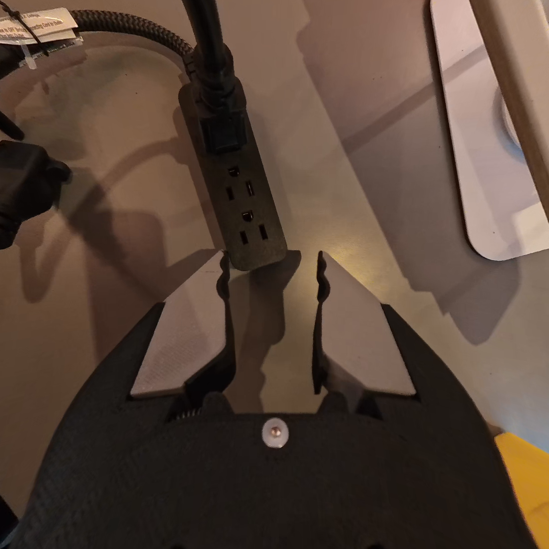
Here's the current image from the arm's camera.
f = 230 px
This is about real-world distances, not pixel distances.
distance between the spot at pixel x=231, y=278 and the spot at pixel x=215, y=175: 7 cm
distant one of the power strip located at x=237, y=190, the spot at pixel x=231, y=278: the spot at pixel x=231, y=278
camera-to-spot at pixel x=31, y=310 distance: 16 cm
point-to-point distance the power strip located at x=237, y=190–the spot at pixel x=543, y=358: 30 cm
the spot at pixel x=215, y=175 depth: 14 cm
more distant: the spot at pixel x=543, y=358 or the spot at pixel x=169, y=180: the spot at pixel x=543, y=358
camera range to the spot at pixel x=6, y=435: 16 cm
